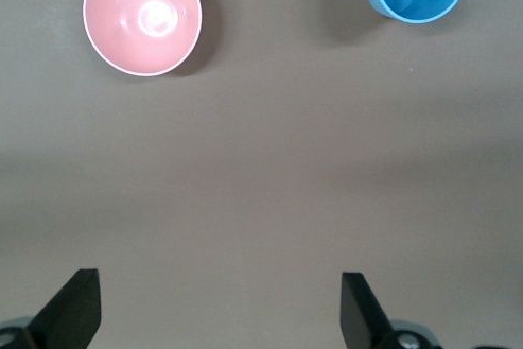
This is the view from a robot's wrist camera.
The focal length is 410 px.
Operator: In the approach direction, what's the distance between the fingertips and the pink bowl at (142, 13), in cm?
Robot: About 35.6 centimetres, forward only.
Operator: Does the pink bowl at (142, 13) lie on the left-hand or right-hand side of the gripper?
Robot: That's left.
